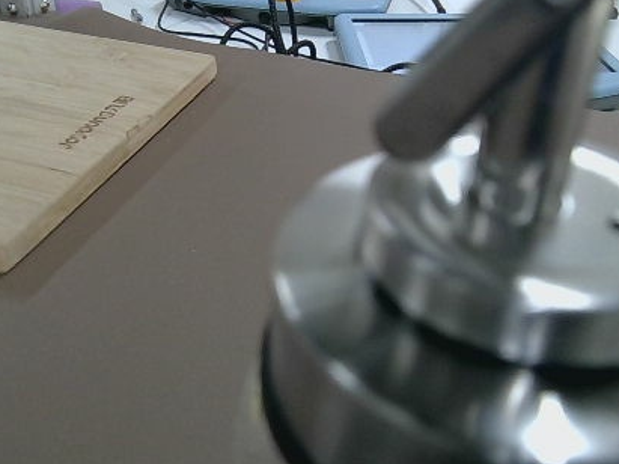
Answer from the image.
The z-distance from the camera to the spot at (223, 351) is 11 inches.
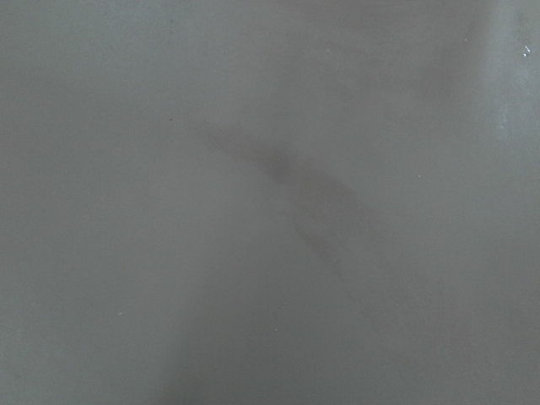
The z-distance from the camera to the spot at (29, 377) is 12 inches.
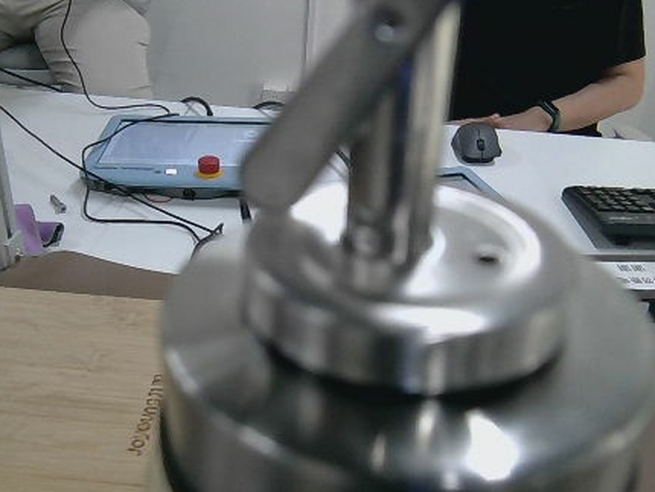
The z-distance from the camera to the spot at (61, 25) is 56 inches.
